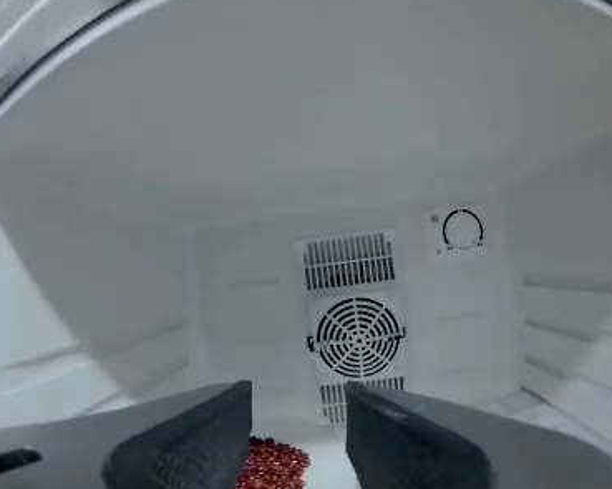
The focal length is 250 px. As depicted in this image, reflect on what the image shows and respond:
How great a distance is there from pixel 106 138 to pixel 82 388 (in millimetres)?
147

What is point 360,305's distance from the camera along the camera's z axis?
0.772ft

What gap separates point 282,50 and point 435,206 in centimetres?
21.7

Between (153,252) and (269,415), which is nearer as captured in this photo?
(153,252)

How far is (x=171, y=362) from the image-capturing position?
0.660ft

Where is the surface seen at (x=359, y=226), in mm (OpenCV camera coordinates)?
(52, -18, 244)

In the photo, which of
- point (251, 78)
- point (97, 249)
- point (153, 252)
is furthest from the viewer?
point (153, 252)

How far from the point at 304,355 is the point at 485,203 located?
0.804 ft

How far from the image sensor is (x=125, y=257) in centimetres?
16.8

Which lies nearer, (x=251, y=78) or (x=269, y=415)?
(x=251, y=78)

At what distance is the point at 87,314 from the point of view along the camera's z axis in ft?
0.42

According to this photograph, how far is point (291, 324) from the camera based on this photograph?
0.800 feet

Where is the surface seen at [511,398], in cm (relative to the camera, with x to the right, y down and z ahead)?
(21.7, 15.8, 19.2)

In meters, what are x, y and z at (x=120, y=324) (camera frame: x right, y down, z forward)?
(-0.137, 0.057, 0.154)

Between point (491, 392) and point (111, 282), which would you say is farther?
point (491, 392)

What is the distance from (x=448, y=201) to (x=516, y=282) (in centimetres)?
10.8

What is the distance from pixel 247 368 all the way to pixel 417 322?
0.597 feet

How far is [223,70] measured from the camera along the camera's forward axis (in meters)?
0.07

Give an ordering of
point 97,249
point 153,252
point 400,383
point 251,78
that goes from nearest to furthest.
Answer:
point 251,78 < point 97,249 < point 153,252 < point 400,383

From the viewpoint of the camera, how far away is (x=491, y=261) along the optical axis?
0.23 metres

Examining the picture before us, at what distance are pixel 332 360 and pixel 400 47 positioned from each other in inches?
9.65

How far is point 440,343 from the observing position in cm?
22.7

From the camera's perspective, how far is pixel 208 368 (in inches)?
9.55
